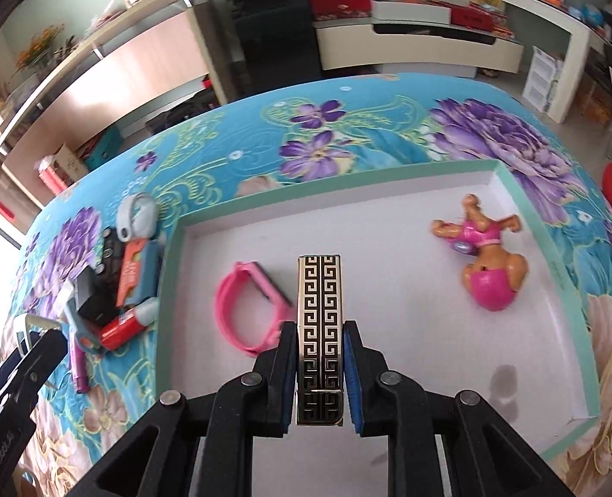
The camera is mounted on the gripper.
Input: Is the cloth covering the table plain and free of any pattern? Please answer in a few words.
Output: No, it is floral.
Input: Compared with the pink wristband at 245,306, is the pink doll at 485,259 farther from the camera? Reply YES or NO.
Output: NO
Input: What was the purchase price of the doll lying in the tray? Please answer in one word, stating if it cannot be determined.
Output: Indeterminable
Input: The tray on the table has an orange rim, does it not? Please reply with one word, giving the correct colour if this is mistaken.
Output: Green
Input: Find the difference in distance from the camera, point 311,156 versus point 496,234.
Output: approx. 4.6 in
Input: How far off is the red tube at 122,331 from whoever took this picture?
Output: approx. 7.0 in
